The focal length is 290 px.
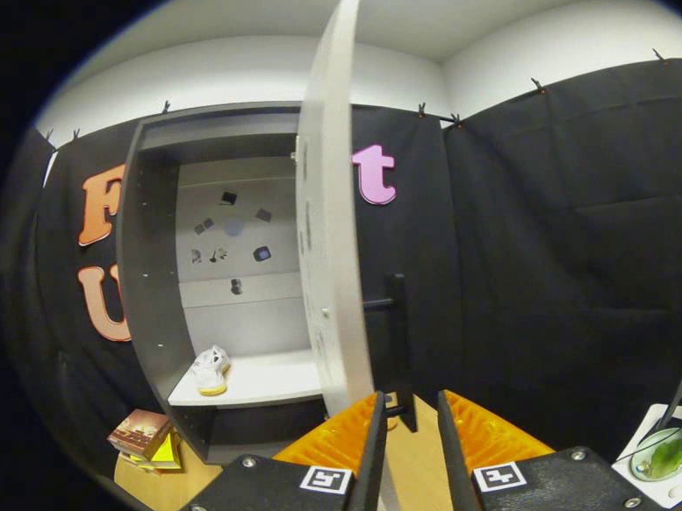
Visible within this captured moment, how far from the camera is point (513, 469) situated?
0.047m

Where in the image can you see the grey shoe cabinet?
[150, 282]

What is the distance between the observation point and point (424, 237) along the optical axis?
3.601 feet

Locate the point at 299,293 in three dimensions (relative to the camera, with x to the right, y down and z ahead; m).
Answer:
(-0.114, 0.114, 0.771)

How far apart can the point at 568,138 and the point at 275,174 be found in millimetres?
912

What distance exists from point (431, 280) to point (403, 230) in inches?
10.15

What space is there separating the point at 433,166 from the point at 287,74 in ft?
3.268

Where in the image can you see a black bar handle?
(398, 335)

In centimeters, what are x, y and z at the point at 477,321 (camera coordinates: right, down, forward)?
(54.9, 30.8, 104.3)

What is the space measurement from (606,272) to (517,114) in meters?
0.735

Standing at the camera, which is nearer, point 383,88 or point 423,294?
point 423,294

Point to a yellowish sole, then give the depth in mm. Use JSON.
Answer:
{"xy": [213, 392], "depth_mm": 445}

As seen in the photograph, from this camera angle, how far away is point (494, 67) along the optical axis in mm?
1122

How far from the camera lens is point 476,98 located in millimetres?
1299

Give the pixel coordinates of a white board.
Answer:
(646, 484)

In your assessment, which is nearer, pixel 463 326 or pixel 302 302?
pixel 302 302

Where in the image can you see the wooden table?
(422,475)

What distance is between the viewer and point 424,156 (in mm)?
1120

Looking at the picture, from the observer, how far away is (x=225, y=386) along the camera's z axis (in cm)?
48.2

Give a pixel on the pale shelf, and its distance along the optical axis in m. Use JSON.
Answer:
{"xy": [264, 380], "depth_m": 0.536}

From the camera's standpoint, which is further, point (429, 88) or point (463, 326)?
point (429, 88)

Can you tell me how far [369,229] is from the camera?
106.5cm

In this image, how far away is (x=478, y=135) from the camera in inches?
40.00
